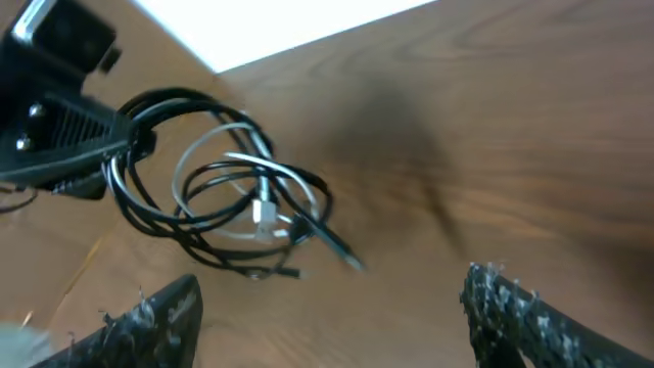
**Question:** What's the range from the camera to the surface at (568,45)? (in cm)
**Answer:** approx. 31.4 cm

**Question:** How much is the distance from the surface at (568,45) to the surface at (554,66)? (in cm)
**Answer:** approx. 2.6 cm

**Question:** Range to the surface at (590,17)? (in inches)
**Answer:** approx. 12.4 in

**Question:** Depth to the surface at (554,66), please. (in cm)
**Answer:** approx. 31.2 cm

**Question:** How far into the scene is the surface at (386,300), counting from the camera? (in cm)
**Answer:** approx. 29.6 cm

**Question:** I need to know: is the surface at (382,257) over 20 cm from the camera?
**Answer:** yes

